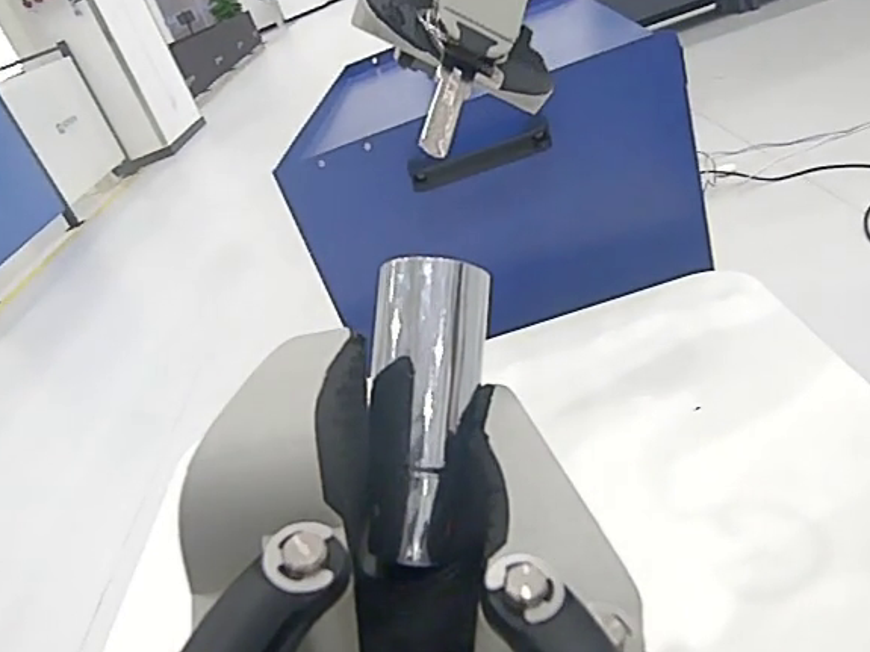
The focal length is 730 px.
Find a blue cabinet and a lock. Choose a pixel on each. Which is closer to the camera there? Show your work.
Blue cabinet: pixel (518, 177), depth ≈ 71.2 cm
Lock: pixel (430, 416), depth ≈ 11.6 cm
Compare the depths: 11.6 < 71.2
Answer: lock
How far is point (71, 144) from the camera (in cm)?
550.9
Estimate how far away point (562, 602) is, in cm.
8.8
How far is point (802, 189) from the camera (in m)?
2.045
